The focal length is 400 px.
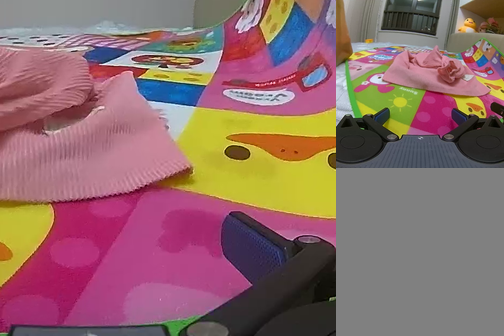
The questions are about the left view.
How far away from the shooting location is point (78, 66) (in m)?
0.36

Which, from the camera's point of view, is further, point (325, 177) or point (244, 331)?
point (325, 177)

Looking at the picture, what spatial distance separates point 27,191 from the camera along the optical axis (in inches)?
9.10

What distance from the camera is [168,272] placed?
0.19 meters

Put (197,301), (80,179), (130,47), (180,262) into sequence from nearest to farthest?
(197,301)
(180,262)
(80,179)
(130,47)

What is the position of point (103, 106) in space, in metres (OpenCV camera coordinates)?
(-0.052, -0.050, 0.321)

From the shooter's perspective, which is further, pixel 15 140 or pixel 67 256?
pixel 15 140

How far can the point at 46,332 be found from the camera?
6.1 cm

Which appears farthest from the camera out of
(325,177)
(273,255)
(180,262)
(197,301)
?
(325,177)

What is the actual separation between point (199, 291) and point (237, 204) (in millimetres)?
83

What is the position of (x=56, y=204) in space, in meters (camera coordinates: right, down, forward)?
(-0.064, 0.022, 0.229)

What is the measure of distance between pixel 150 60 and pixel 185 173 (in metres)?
0.47

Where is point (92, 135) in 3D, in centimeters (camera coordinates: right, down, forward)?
(-5.3, -2.3, 28.1)

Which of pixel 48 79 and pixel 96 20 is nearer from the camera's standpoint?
pixel 48 79

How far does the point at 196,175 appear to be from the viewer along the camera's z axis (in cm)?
28.1

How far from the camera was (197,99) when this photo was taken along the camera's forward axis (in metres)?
0.46

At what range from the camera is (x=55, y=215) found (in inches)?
8.67

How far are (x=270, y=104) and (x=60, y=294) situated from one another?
0.36 metres

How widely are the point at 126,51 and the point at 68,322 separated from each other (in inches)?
28.69

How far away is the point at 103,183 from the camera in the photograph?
0.822 ft

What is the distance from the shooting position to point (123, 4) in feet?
7.07

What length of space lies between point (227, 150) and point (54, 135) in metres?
0.14

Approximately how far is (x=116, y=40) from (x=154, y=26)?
1345mm
